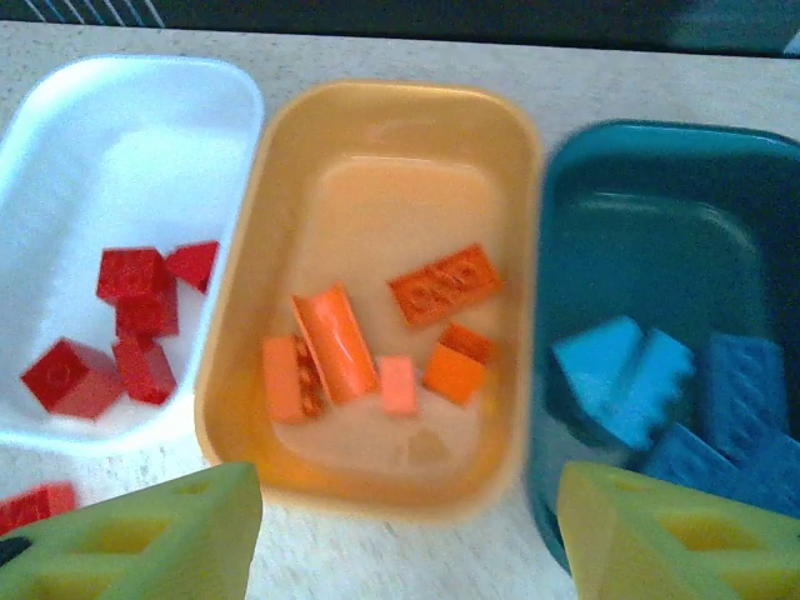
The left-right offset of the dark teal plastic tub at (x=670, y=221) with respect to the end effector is 7 in to the right.
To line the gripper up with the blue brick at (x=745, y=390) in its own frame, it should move 7 in to the right and 3 in down.
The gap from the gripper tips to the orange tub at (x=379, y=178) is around 11 in.
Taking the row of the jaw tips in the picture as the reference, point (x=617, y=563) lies below it.
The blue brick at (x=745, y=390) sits 10 in from the gripper's fingertips.
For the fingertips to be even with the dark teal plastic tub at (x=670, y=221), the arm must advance 10 in.
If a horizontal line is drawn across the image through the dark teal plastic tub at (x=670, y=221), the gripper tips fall below it.
